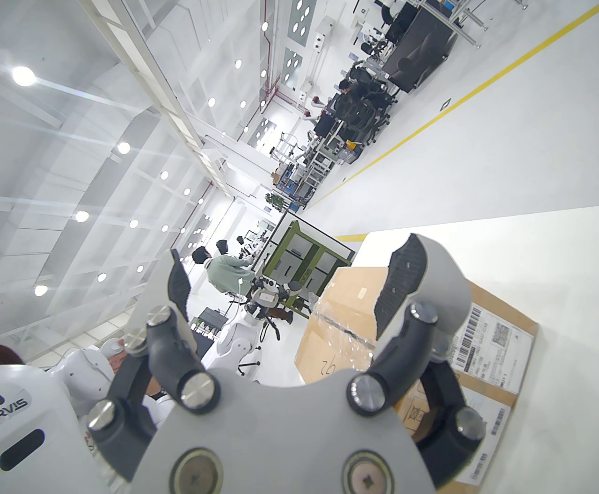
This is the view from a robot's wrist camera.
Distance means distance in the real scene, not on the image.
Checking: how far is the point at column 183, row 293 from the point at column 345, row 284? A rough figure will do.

Roughly 40 cm.

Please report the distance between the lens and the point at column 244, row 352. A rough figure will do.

About 60 cm from the camera.

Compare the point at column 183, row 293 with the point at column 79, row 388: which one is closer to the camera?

The point at column 183, row 293, by the look of it.

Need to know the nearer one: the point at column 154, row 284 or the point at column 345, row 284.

Closer: the point at column 154, row 284

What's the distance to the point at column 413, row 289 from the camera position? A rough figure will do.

It's about 8 cm away.

